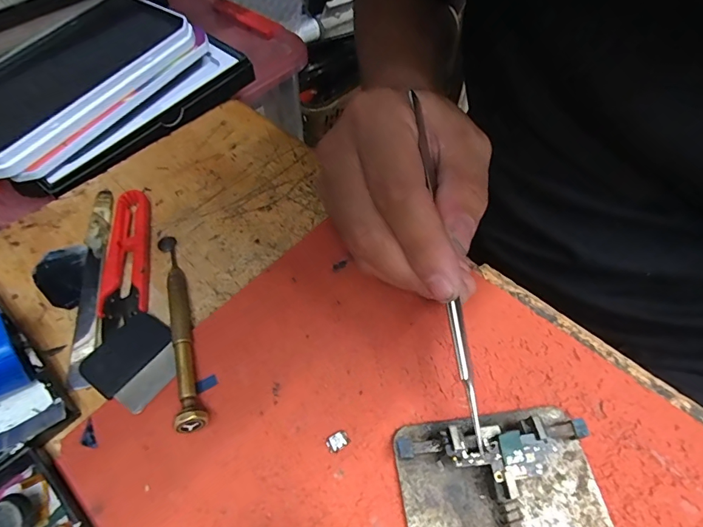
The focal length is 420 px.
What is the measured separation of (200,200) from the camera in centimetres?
26.8

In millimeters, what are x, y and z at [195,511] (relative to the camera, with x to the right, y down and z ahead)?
(-63, 101, 170)

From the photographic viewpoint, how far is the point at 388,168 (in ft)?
0.55

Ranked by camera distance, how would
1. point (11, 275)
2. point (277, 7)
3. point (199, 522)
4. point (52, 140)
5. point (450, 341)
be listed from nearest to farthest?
point (199, 522)
point (450, 341)
point (11, 275)
point (52, 140)
point (277, 7)

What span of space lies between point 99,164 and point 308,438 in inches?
8.90

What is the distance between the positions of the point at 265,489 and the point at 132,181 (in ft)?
0.69

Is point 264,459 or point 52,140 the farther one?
point 52,140

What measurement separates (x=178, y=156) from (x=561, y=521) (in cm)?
29.6

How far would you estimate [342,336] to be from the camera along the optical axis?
0.21m

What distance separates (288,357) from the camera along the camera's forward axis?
0.21 meters

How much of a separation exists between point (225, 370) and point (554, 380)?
158mm

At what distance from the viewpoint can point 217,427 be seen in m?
0.19

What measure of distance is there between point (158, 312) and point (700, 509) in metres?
0.26

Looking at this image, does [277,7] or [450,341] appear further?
[277,7]

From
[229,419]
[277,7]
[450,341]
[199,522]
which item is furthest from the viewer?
[277,7]

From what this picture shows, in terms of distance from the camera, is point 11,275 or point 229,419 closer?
point 229,419

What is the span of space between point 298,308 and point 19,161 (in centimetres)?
19.8

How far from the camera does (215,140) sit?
0.978ft

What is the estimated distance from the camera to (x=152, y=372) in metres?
0.20

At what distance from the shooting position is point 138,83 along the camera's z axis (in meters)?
0.29

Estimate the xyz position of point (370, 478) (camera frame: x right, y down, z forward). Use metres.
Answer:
(0.008, 0.091, 0.177)

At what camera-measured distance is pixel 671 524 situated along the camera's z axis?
0.17 metres

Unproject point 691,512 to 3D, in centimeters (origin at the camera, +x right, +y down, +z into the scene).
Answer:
(13.9, 10.1, 17.0)
